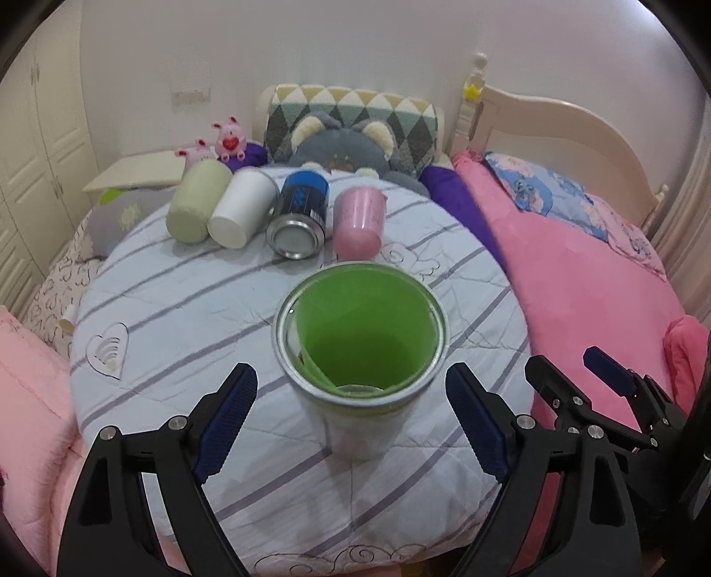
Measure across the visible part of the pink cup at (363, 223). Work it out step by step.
Actual size: about 5.5 cm
Opposite edges: (333, 222), (384, 224)
Size in the image = sqrt((384 - 333)^2 + (224 - 222)^2) = 51 px
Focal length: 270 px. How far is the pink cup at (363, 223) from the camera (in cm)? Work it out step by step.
Distance = focal length * actual size / size in the image = 270 * 5.5 / 51 = 29.1 cm
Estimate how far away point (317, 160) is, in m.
0.830
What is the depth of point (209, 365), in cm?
20.6
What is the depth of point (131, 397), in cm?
16.9
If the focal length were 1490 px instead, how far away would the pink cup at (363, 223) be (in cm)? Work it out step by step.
Distance = focal length * actual size / size in the image = 1490 * 5.5 / 51 = 160.7 cm
